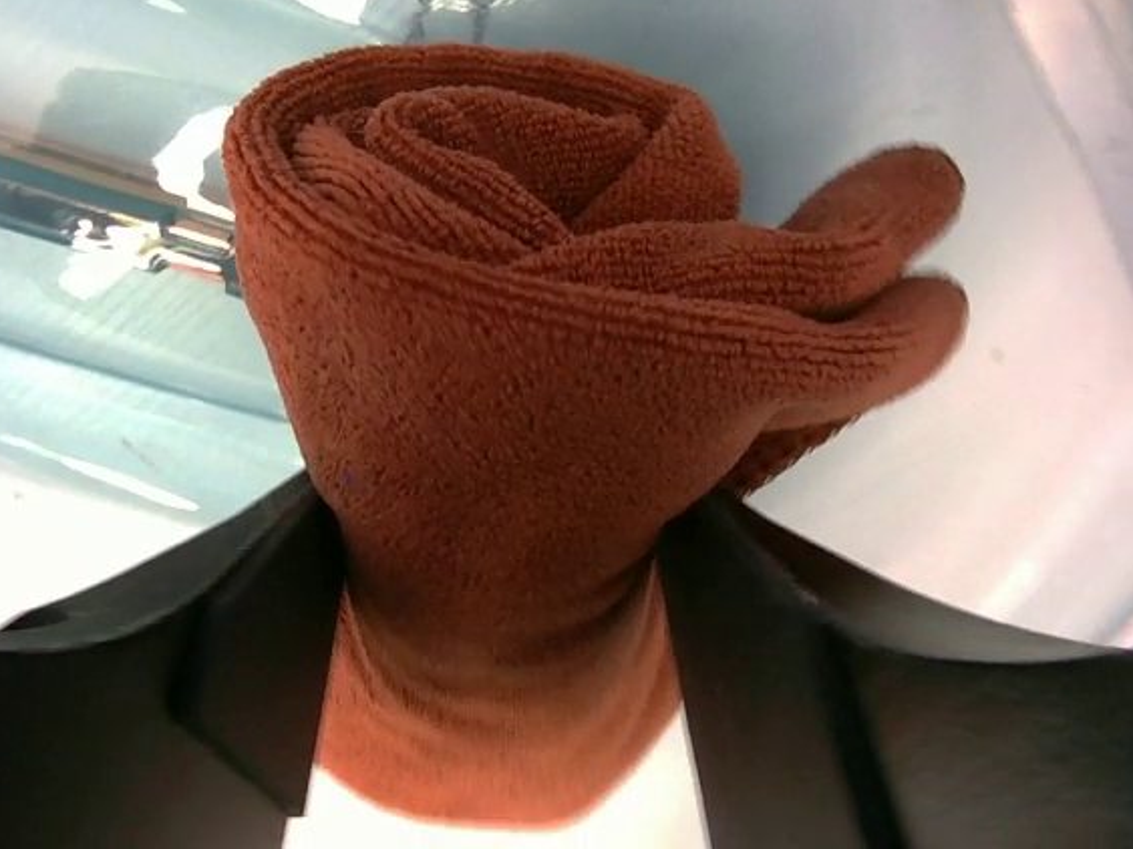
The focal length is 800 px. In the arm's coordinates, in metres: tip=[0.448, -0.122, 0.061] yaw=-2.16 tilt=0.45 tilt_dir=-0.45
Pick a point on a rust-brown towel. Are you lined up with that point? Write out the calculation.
Rust-brown towel: pixel (536, 336)
Going straight down, the gripper lands at: (501, 473)
Gap right in the picture ≈ 0.008 m
Gap up in the picture ≈ 0.046 m
Picture right, in the arm's axes = (cos(yaw), sin(yaw)) = (cos(-2.16), sin(-2.16)) = (-0.556, -0.831)
Picture up, in the arm's axes = (-sin(yaw), cos(yaw)) = (0.831, -0.556)
Move = gap right × picture right + gap up × picture up = 0.008 × (-0.556, -0.831) + 0.046 × (0.831, -0.556) = (0.034, -0.032) m
New position = tip + move = (0.448, -0.122) + (0.034, -0.032) = (0.482, -0.154) m
Distance to move = √(0.034² + (-0.032)²) = 0.047 m
Lined up (within 0.02 m)? 0.047 ≥ 0.02, so no
